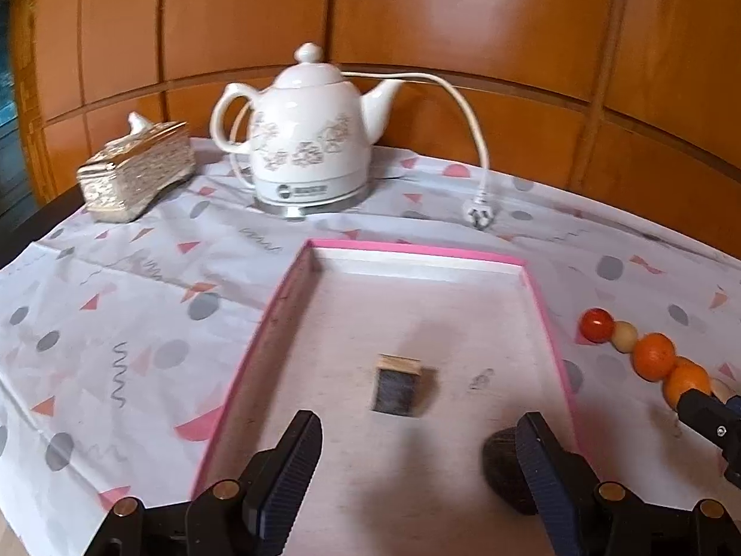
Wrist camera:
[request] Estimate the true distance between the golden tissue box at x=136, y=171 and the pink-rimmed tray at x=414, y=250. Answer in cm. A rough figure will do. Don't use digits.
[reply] forty-one centimetres
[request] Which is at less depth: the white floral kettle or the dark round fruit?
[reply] the dark round fruit
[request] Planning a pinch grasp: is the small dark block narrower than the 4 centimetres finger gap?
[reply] yep
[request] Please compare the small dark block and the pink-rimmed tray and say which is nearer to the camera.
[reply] the small dark block
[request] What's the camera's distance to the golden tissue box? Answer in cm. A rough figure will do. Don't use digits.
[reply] thirty-seven centimetres
